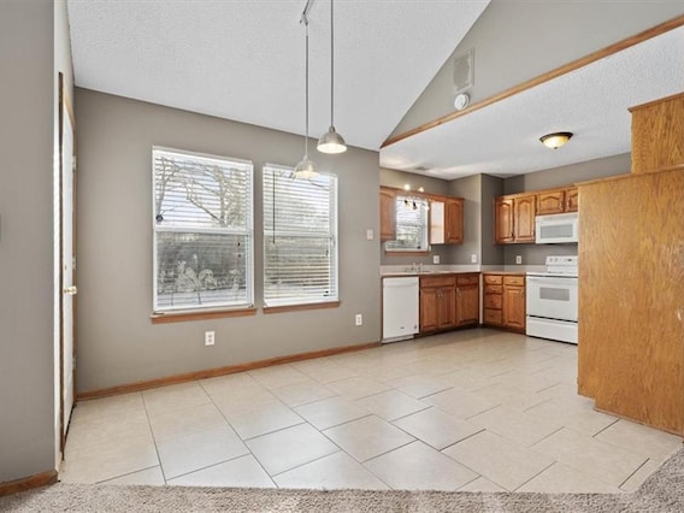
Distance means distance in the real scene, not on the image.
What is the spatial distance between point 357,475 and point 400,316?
3.21m

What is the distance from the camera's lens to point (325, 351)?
436 cm

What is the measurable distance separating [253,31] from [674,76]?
11.2ft

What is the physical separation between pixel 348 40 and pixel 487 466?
341cm

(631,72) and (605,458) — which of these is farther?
(631,72)

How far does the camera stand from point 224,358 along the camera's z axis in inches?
147

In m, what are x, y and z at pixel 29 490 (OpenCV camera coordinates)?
(-1.53, 1.15, 1.87)

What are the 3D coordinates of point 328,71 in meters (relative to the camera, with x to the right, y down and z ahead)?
(-0.12, -1.77, 3.52)

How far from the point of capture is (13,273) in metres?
1.89

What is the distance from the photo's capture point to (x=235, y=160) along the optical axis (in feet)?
12.5

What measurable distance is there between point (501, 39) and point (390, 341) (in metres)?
3.66

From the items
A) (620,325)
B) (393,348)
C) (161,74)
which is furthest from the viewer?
(393,348)

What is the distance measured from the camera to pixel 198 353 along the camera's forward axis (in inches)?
141

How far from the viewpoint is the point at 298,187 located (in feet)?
13.9

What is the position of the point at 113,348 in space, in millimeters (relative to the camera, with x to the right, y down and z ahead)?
(-1946, 789, 3227)

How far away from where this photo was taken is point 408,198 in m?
5.84

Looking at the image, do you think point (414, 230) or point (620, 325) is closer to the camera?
point (620, 325)

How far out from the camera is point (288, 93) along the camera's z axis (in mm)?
3644

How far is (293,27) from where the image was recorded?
3.05 metres

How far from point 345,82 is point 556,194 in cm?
371

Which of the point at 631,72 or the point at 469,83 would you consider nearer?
the point at 631,72

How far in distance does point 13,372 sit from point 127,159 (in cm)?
204

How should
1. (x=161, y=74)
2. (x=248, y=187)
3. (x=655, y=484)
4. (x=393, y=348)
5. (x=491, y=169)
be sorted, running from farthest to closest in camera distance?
(x=491, y=169) > (x=393, y=348) > (x=248, y=187) > (x=161, y=74) > (x=655, y=484)
